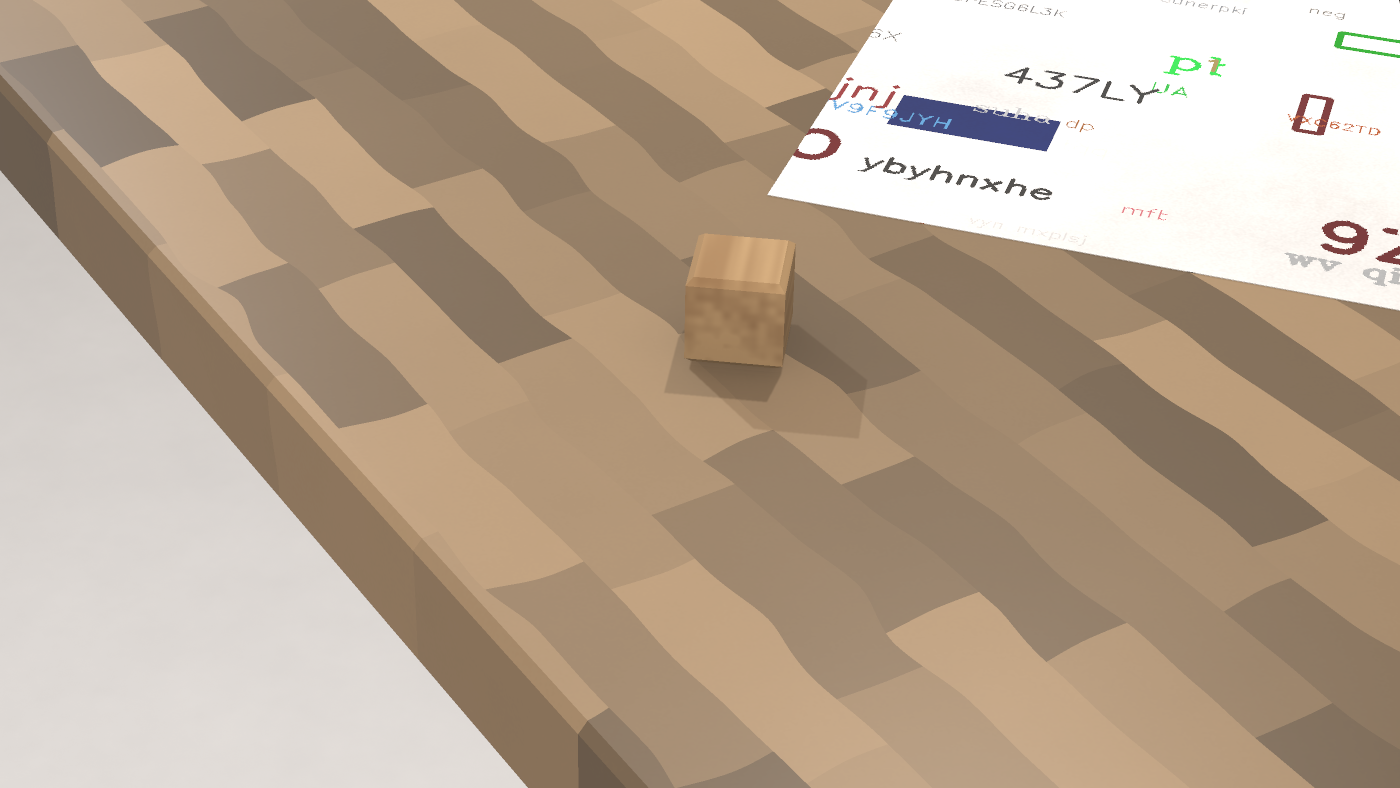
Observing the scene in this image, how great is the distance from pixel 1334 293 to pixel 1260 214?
3.5cm

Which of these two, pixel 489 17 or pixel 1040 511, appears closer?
pixel 1040 511

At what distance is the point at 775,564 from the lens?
48.2 cm

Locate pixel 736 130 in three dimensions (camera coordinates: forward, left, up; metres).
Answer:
(0.620, -0.009, 0.062)

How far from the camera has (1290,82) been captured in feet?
2.114

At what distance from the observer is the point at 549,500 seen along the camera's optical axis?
49.7cm

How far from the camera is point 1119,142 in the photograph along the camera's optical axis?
61.8 centimetres

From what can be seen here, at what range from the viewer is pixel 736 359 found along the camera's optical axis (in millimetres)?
534

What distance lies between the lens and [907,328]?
1.802ft

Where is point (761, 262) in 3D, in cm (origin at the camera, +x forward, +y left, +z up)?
(53.2, -1.2, 2.6)

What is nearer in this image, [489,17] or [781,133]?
[781,133]

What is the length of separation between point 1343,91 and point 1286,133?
0.028 m

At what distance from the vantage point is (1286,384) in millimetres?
535

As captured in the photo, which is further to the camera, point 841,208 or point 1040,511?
point 841,208

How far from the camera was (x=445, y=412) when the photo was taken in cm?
52.1

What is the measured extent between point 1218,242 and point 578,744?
0.210 m

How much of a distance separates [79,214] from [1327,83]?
299 mm

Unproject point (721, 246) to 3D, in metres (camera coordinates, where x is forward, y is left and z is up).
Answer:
(0.536, -0.004, 0.030)

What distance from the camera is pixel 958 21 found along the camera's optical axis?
2.195 feet

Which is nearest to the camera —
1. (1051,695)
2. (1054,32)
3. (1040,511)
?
(1051,695)

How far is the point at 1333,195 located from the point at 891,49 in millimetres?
118

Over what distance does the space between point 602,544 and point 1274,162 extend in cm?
21.1

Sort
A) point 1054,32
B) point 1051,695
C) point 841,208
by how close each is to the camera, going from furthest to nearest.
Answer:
point 1054,32 → point 841,208 → point 1051,695
